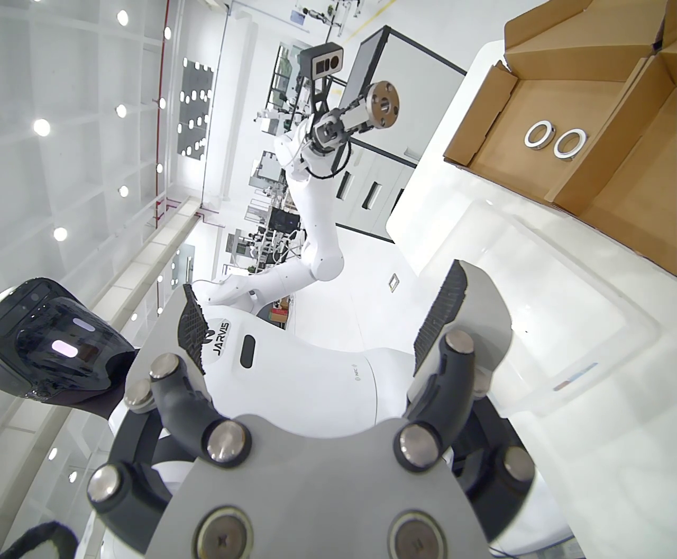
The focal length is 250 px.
(1) Between the point at (358, 241) and the hub located at (383, 105), which is at greater depth?
Solution: I think the point at (358, 241).
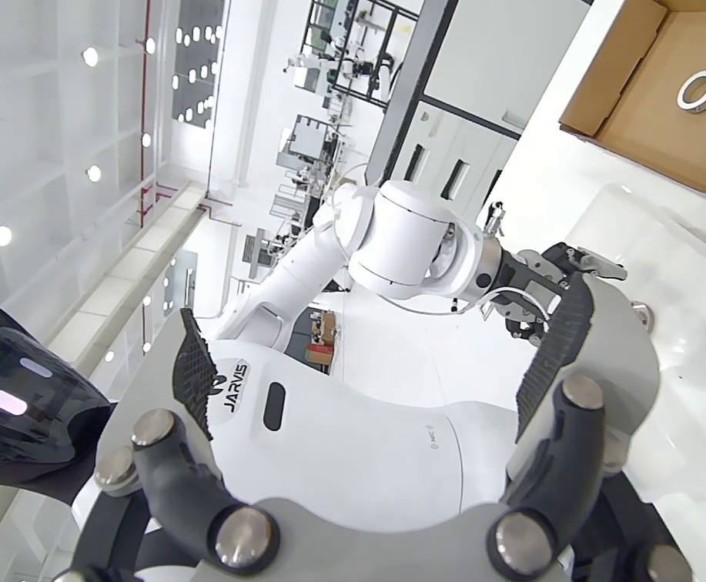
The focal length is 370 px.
(2) Between the point at (88, 461) and the point at (548, 305), which is at greater depth?
Solution: I think the point at (88, 461).
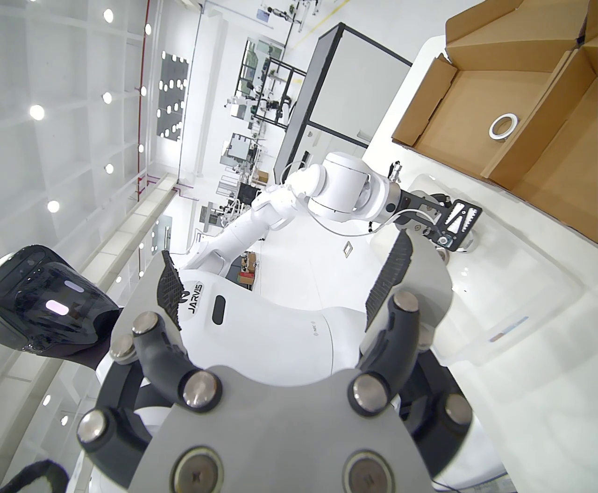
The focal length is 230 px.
(3) Between the point at (49, 209) and the point at (110, 179), which is at greater depth?
Solution: I think the point at (110, 179).
